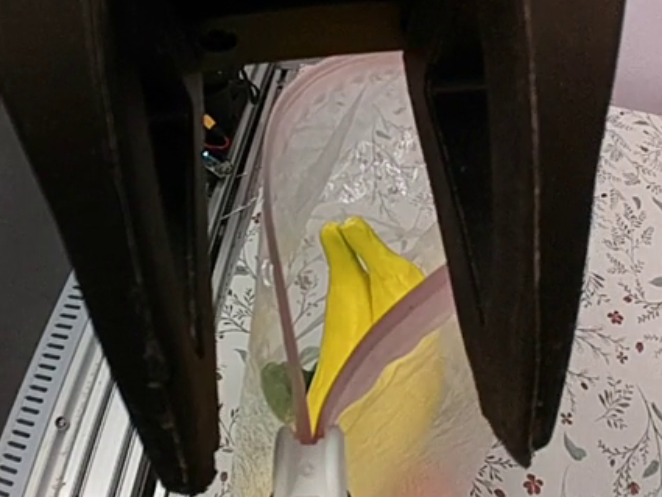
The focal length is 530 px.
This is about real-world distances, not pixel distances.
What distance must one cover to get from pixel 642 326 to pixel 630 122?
37.9 cm

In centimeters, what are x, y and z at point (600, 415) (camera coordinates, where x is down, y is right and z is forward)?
(14.8, 23.5, 41.0)

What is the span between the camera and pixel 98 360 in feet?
1.382

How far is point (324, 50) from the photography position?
0.329 ft

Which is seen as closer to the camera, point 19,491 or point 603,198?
point 19,491

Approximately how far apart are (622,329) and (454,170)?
476 mm

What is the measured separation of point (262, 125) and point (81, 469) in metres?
0.443

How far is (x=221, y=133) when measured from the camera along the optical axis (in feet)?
2.019

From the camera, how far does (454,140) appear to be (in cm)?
8.7

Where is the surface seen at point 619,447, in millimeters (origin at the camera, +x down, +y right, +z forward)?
(173, 247, 390)

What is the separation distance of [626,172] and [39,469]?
72.9 cm

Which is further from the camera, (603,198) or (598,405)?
(603,198)

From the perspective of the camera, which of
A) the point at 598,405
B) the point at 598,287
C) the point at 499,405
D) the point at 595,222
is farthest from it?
the point at 595,222

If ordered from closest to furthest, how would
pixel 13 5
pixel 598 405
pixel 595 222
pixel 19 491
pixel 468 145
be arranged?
pixel 13 5 < pixel 468 145 < pixel 19 491 < pixel 598 405 < pixel 595 222

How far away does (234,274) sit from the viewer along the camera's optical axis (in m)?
0.495

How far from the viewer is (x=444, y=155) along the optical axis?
3.39 inches

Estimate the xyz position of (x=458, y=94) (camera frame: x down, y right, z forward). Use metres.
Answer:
(-0.027, 0.023, 0.089)

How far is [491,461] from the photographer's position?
0.386 metres

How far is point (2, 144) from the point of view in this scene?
609 mm

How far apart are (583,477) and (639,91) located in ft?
2.176

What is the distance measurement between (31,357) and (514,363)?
0.471m

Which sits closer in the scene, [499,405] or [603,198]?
[499,405]

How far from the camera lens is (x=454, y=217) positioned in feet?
0.271
